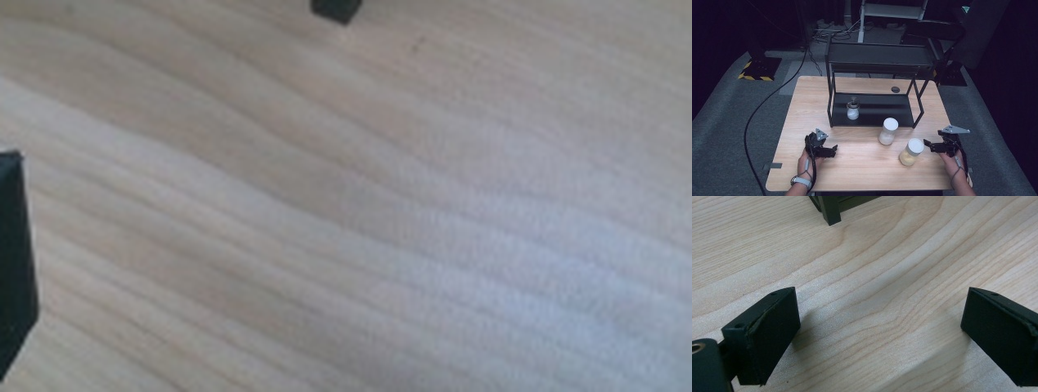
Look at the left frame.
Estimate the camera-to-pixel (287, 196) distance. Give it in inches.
Approximately 5.8 inches
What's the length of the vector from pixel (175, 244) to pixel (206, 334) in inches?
Approximately 0.7 inches
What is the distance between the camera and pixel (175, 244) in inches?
Approximately 5.6 inches
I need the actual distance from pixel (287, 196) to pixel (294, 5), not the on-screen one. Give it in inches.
Approximately 1.9 inches
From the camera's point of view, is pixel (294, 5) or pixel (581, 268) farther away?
Pixel (294, 5)
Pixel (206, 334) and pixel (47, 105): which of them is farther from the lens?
Pixel (47, 105)
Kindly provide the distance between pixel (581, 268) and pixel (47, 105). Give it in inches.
Approximately 4.4 inches
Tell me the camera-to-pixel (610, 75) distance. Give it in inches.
Approximately 6.4 inches
